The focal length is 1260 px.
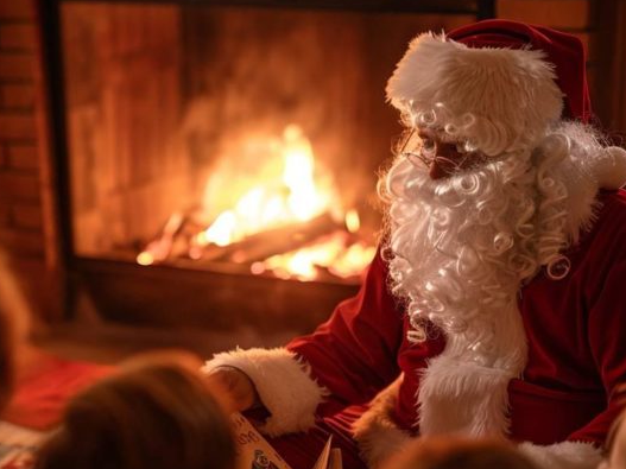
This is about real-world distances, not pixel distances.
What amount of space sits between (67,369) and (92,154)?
2.57 feet

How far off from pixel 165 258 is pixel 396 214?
6.36 feet

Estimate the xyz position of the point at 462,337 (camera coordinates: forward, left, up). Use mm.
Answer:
(2218, -263, -182)

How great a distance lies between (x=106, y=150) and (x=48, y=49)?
395mm

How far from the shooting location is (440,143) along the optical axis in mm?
2204

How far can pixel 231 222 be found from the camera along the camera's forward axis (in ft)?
13.9

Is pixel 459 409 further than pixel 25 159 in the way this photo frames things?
No

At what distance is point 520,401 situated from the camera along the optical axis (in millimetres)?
2139

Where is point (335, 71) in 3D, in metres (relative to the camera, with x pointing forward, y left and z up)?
(3.98, -0.07, 0.51)

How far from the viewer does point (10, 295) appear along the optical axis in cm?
122

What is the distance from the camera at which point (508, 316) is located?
7.10 ft

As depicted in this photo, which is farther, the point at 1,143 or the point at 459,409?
the point at 1,143

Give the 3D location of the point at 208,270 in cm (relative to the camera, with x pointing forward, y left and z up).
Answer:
(397, 33, -11)

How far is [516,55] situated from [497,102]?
10 centimetres

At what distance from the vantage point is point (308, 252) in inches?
158

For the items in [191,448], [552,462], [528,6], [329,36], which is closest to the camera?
[191,448]

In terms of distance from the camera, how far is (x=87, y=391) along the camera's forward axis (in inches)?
47.1

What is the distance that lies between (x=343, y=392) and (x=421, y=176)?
1.39 feet

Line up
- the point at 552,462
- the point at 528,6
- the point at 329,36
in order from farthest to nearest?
the point at 329,36 → the point at 528,6 → the point at 552,462

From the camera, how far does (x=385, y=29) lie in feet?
12.7

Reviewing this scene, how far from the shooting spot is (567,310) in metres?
2.11

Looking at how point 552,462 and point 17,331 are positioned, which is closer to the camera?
point 17,331

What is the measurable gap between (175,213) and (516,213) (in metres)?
2.38
